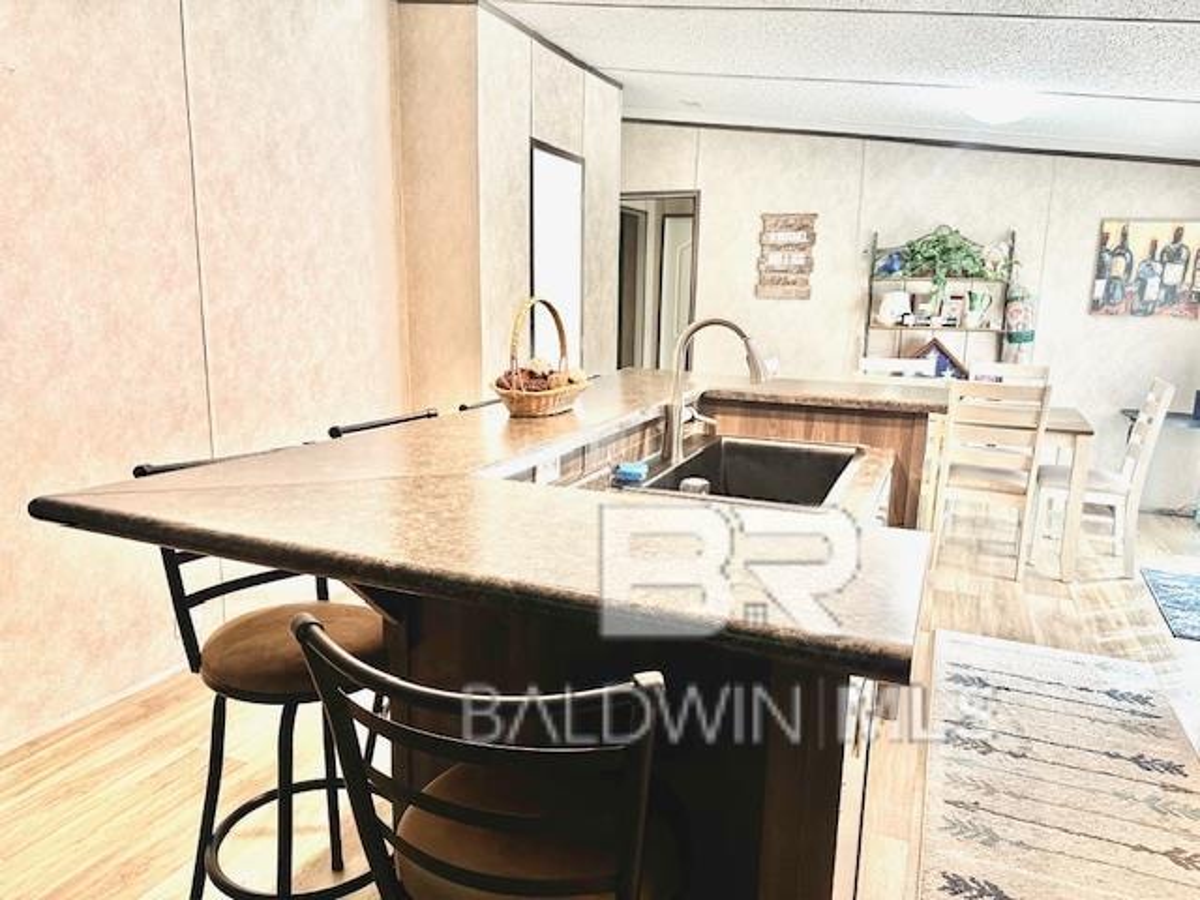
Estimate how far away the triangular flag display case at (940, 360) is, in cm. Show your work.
Edges: (926, 342), (968, 379)
Actual size ~ 37.3 cm
Size in the image = sqrt((968 - 926)**2 + (379 - 342)**2) = 56 px
Focal length ~ 880 px
Depth = focal length * actual size / size in the image = 880 * 37.3 / 56 = 586.1 cm
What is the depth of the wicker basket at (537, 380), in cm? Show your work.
Edges: (538, 296), (538, 418)
Actual size ~ 33.4 cm
Size in the image = 418 - 296 = 122 px
Depth = focal length * actual size / size in the image = 880 * 33.4 / 122 = 240.9 cm
